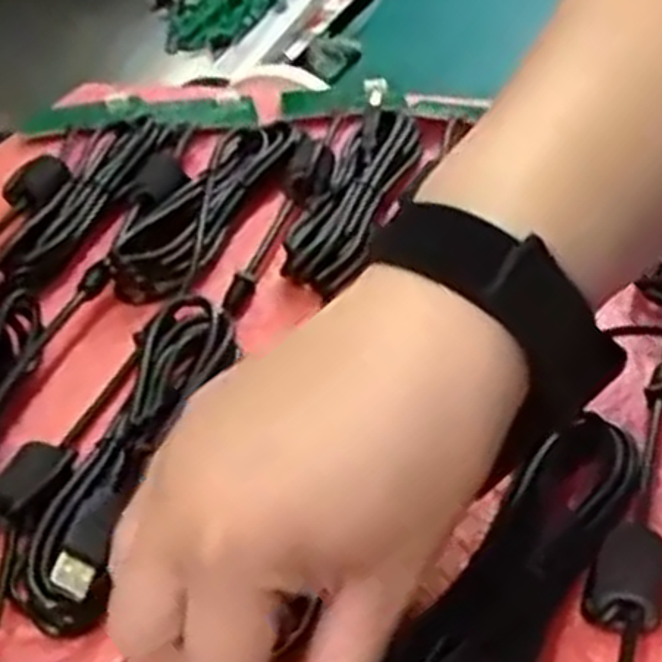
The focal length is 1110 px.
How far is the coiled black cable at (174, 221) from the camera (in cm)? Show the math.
Edges: (118, 295), (297, 129)
Actual span ≈ 11.5 cm
Span in the image = √((297 - 118)² + (295 - 129)²) = 244 px
Distance = focal length × actual span / span in the image = 1110 × 11.5 / 244 = 52.3 cm
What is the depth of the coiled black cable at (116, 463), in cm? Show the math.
Edges: (210, 303), (39, 628)
Actual span ≈ 13.5 cm
Span in the image = √((210 - 39)² + (628 - 303)²) = 367 px
Distance = focal length × actual span / span in the image = 1110 × 13.5 / 367 = 40.8 cm
